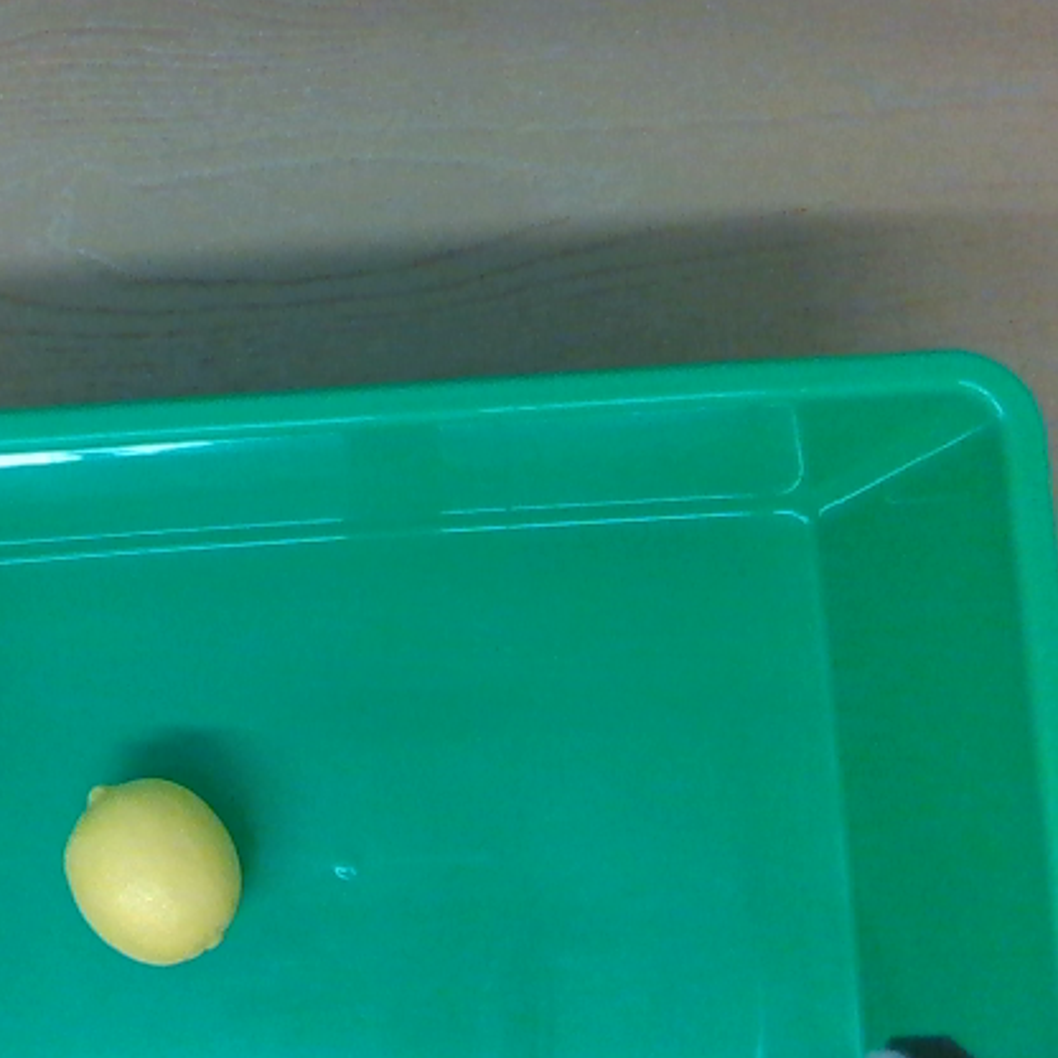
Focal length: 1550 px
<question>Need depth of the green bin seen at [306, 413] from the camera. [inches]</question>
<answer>16.6 inches.</answer>
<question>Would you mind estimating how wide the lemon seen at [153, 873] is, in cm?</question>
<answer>Something like 5.9 centimeters.</answer>
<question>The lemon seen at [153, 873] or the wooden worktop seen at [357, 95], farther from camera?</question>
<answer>The wooden worktop, it's more distant.</answer>
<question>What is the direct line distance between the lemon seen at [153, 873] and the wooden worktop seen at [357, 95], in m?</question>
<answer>That's roughly 0.282 meters.</answer>
